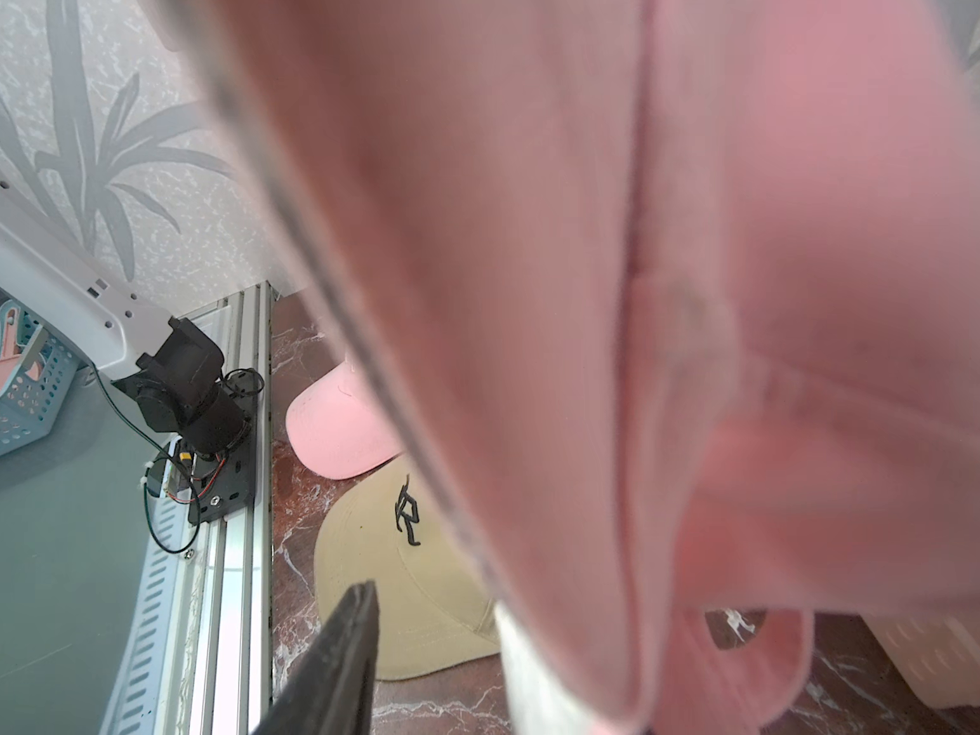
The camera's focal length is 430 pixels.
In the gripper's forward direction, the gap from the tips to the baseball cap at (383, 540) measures 20.2 cm.
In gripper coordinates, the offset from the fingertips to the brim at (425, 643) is 1.8 cm left, 23.9 cm down and 13.8 cm forward.
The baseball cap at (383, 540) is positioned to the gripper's left.
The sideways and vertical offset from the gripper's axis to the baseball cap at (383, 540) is 5.8 cm left and 20.9 cm down.
